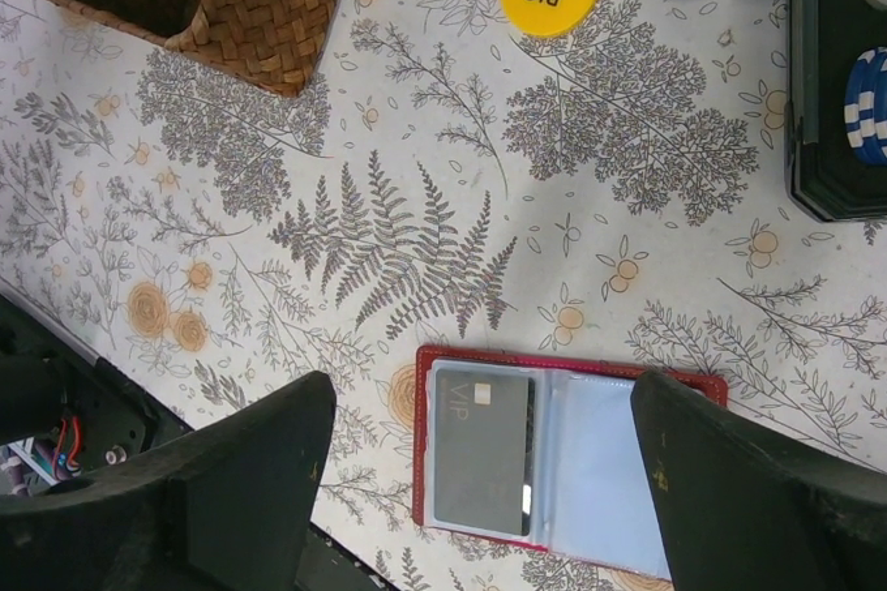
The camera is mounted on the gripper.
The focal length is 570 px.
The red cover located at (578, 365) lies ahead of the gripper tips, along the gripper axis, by 79mm.
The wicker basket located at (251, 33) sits 230mm from the gripper's fingertips.
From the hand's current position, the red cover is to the right.
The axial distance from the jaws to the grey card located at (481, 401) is 71mm.
